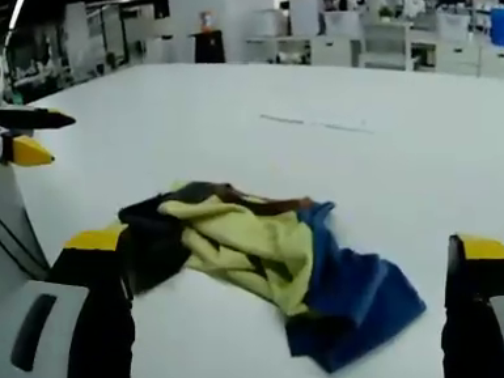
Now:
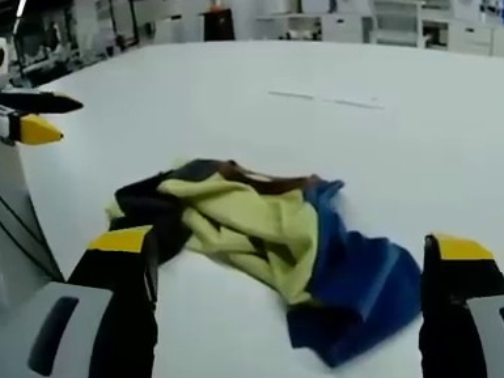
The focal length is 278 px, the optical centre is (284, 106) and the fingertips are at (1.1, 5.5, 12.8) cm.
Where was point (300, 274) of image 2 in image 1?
[297, 288]
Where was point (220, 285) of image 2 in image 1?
[220, 300]
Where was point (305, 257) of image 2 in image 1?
[301, 272]
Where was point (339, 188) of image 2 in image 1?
[330, 209]
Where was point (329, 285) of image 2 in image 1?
[324, 298]
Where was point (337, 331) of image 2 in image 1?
[333, 339]
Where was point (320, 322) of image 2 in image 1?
[317, 332]
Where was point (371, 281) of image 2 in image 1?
[363, 293]
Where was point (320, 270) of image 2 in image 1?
[315, 284]
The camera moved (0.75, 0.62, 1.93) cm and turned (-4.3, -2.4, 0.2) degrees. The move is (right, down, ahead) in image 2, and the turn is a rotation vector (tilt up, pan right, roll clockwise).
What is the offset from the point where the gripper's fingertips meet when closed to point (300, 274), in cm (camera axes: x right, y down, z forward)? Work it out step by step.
In image 1: (297, 288)
Lens distortion: too large to triangulate
Depth ≈ 19.0 cm
Right of the camera ≈ 1.3 cm
Down from the camera ≈ 13.2 cm
From the fingertips = (right, down, depth) − fingertips = (1.3, 13.2, 19.0) − (1.1, 5.5, 12.8) = (0.2, 7.7, 6.2) cm
Would the fingertips close on that exact spot? no
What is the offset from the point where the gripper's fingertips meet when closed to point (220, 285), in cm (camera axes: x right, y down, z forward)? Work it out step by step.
In image 1: (220, 300)
Lens distortion: too large to triangulate
Depth ≈ 22.0 cm
Right of the camera ≈ -6.1 cm
Down from the camera ≈ 17.1 cm
From the fingertips = (right, down, depth) − fingertips = (-6.1, 17.1, 22.0) − (1.1, 5.5, 12.8) = (-7.2, 11.6, 9.2) cm
Would the fingertips close on that exact spot? no
